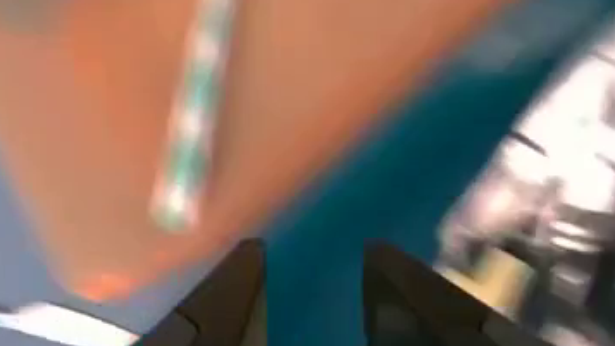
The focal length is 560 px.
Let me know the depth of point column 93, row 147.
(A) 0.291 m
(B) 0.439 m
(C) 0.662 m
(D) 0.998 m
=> (A) 0.291 m
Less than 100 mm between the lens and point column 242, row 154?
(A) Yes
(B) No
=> (B) No
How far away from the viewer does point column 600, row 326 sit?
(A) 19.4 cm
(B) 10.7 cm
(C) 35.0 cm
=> (A) 19.4 cm
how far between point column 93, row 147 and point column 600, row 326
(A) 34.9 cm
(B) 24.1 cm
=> (B) 24.1 cm
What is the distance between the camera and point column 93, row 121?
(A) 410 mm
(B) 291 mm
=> (B) 291 mm
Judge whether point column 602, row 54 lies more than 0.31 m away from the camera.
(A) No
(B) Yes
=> (A) No
